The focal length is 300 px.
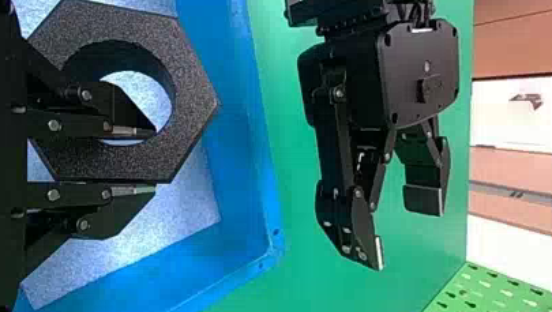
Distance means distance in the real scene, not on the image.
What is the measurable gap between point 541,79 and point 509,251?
158.4cm

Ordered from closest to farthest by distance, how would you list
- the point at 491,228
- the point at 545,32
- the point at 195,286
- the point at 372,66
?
the point at 372,66
the point at 195,286
the point at 491,228
the point at 545,32

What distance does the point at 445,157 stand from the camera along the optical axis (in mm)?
201

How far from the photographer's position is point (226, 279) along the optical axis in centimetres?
26.7

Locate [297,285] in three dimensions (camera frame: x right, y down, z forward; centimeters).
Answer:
(3.6, 21.2, 47.8)

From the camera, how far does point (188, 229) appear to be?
1.090ft

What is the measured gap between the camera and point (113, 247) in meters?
0.283

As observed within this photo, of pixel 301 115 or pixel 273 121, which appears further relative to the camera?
pixel 301 115

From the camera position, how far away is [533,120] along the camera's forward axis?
2026mm

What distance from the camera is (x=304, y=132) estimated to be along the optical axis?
44.7 cm

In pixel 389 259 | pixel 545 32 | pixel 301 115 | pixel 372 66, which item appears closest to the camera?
pixel 372 66

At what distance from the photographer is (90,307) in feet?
0.804

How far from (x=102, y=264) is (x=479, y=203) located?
1.604 m

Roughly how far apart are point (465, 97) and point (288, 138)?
0.595 metres

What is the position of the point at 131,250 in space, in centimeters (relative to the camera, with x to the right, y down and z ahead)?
(-14.6, 9.5, 29.4)

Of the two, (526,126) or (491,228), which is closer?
(491,228)

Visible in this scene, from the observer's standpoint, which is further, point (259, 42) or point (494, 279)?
point (494, 279)

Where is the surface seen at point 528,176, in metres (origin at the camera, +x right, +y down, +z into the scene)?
(1.365, 0.111, 1.582)

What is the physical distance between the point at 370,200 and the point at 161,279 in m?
0.215

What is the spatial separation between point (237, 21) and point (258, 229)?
0.194m

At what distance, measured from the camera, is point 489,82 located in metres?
2.236

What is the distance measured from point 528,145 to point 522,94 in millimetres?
367

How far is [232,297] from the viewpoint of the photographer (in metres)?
0.404
